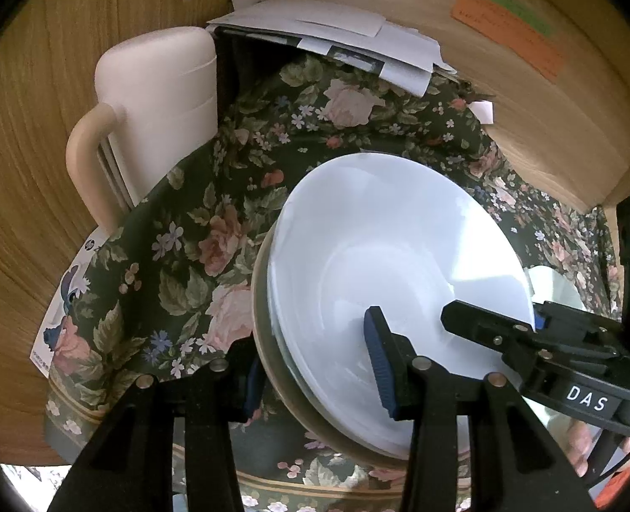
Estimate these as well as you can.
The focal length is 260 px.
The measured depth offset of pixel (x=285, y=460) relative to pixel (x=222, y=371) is four centimetres.
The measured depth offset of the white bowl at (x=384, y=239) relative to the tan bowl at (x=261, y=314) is six centimetres.
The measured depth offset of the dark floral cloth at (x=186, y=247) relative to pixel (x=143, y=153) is four centimetres.
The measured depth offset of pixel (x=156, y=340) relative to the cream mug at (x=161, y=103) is four centimetres.
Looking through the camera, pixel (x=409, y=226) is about fifteen centimetres away.
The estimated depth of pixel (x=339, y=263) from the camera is fourteen centimetres.
